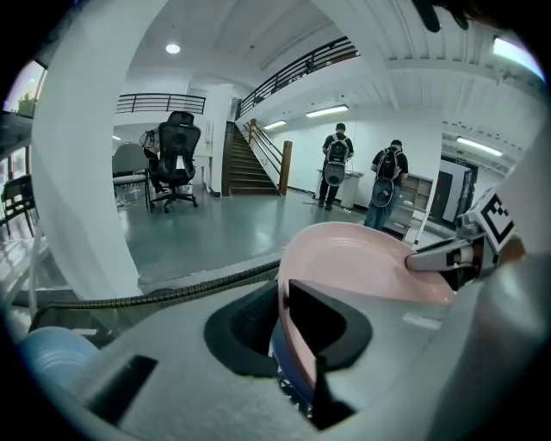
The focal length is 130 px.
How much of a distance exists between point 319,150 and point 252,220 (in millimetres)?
3105

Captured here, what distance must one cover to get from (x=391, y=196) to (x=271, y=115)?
4069 millimetres

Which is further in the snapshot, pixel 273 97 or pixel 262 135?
pixel 262 135

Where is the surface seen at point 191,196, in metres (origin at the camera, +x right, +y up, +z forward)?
(-1.340, 0.310, 1.819)

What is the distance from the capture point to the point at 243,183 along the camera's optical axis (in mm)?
2678

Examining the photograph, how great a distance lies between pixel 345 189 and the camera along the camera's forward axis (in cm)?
257.7

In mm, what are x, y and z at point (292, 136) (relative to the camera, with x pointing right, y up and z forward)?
(512, 2716, 4000)

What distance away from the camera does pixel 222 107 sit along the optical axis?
175.6 centimetres

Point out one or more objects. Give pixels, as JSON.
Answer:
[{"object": "pink plate", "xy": [362, 258]}]

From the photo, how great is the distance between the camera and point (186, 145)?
4.010 feet

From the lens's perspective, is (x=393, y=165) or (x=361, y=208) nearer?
(x=393, y=165)

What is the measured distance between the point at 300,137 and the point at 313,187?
1696mm

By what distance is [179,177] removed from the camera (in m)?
1.258

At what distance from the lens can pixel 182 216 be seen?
1.211 meters

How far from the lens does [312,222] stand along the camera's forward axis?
1530 millimetres

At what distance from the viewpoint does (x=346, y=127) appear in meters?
2.647

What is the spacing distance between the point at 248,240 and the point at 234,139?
4.025 m
